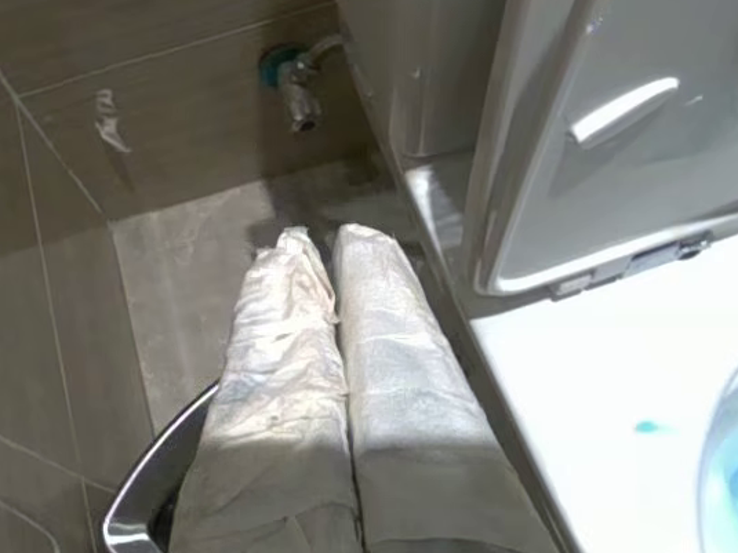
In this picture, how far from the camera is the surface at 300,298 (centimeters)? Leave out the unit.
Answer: 10.5
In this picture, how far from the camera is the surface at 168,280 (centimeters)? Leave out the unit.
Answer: 97.8
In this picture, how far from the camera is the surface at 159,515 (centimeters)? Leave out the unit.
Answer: 61.5
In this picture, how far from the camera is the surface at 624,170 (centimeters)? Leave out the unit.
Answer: 41.4
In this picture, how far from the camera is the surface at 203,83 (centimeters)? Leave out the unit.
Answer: 81.9
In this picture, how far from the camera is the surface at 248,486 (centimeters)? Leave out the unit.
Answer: 8.3
